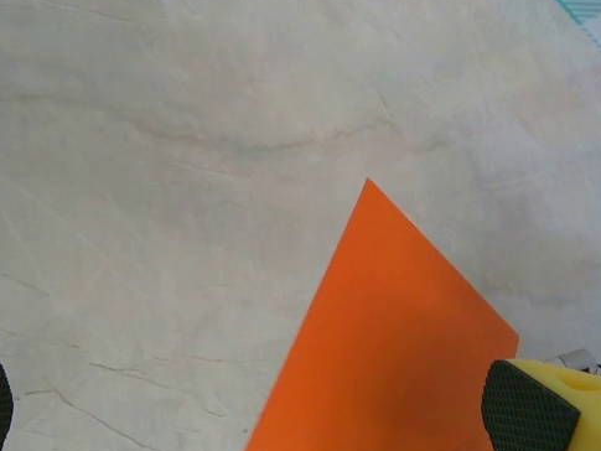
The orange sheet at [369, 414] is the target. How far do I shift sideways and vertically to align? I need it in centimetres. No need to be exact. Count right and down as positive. (+7, +15)
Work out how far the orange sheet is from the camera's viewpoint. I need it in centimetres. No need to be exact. 27
